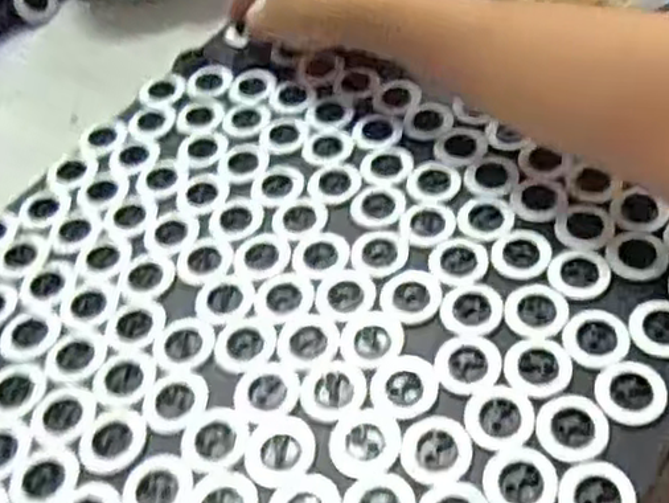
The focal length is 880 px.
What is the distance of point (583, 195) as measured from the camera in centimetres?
43.5

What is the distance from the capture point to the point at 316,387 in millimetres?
386

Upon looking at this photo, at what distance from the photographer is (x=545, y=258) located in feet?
1.350

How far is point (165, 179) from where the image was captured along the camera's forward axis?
0.487 m

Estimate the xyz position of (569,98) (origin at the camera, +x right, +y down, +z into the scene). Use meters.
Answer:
(0.102, -0.066, 0.374)

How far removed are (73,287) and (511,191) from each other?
221 mm

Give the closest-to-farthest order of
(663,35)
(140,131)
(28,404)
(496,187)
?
(663,35) < (28,404) < (496,187) < (140,131)

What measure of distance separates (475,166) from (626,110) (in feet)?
0.371

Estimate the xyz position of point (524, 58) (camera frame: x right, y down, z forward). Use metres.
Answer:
(0.085, -0.087, 0.388)

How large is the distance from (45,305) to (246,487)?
0.147m

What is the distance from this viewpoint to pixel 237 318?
41.8cm

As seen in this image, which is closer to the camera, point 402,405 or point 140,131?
point 402,405

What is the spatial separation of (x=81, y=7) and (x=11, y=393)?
31.2 cm

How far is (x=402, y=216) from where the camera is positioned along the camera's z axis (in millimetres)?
444

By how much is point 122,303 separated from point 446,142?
0.608 feet

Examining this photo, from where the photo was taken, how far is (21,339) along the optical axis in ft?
1.408

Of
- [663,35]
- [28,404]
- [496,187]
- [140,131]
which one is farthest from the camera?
[140,131]

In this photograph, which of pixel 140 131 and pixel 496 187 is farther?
pixel 140 131

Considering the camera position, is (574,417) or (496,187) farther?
(496,187)

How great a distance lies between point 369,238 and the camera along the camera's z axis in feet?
1.436

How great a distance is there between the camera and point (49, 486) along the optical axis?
1.242ft

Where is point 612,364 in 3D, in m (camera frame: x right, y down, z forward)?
(0.118, 0.048, 0.370)

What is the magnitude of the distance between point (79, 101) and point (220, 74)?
0.088m
